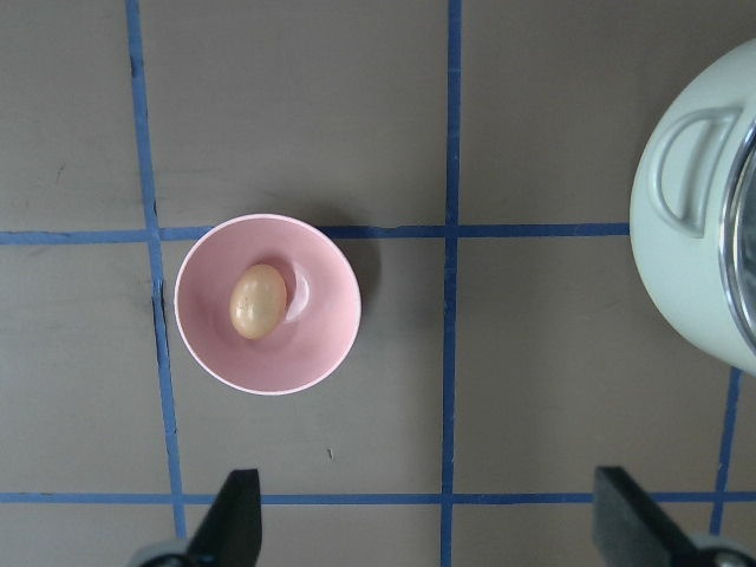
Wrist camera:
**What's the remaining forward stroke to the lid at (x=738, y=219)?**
approximately 15.5 centimeters

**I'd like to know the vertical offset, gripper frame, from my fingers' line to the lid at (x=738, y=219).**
7.9 centimeters up

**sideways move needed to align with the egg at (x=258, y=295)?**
10.6 centimeters left

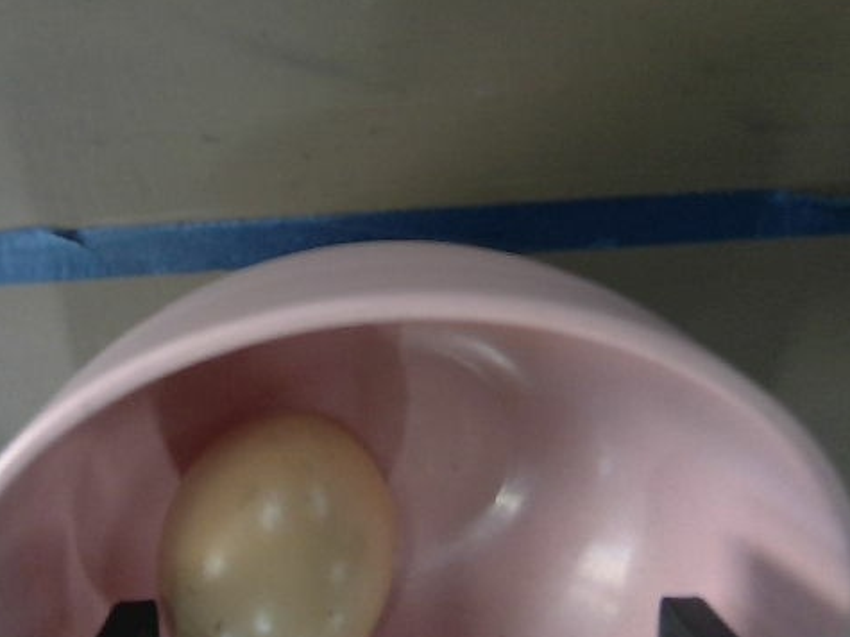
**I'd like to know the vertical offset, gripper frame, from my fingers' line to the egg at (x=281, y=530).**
2.5 centimeters up

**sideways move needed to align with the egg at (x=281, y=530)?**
2.2 centimeters left

